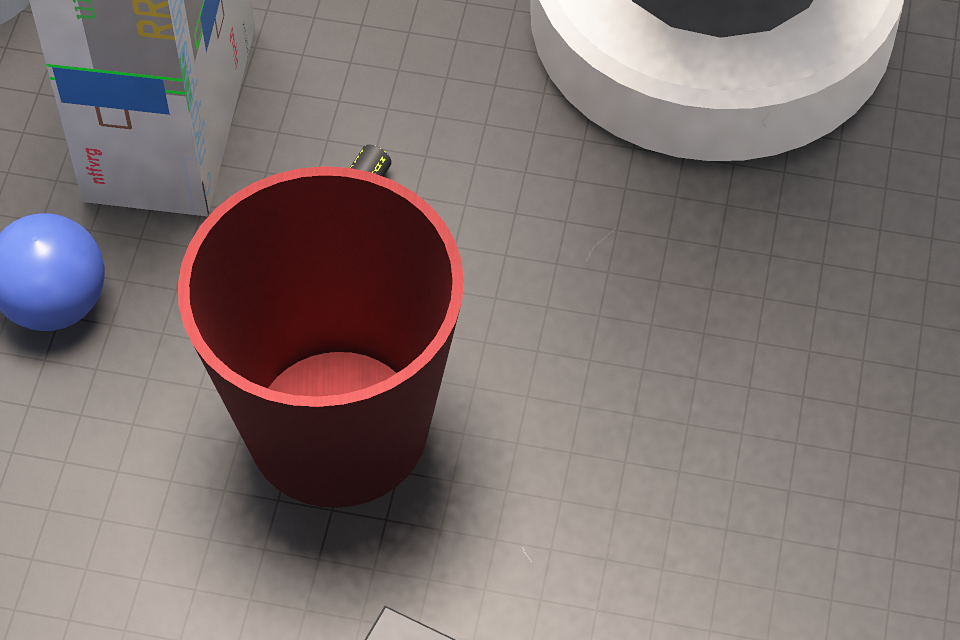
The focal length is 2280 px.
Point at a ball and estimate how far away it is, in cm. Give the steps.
Pixel: (48, 272)
Edge pixels: (52, 214), (52, 330)
Size in the image = 330 − 214 = 116 px
Physical size ≈ 3.4 cm
Distance from the camera = focal length × physical size / size in the image = 2280 × 3.4 / 116 = 66.8 cm
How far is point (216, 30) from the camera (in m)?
0.691
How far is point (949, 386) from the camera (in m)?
0.679
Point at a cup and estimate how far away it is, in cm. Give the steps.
Pixel: (325, 326)
Edge pixels: (264, 179), (415, 466)
Size in the image = √((415 − 264)² + (466 − 179)²) = 324 px
Physical size ≈ 9.6 cm
Distance from the camera = focal length × physical size / size in the image = 2280 × 9.6 / 324 = 67.6 cm
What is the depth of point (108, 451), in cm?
66.9
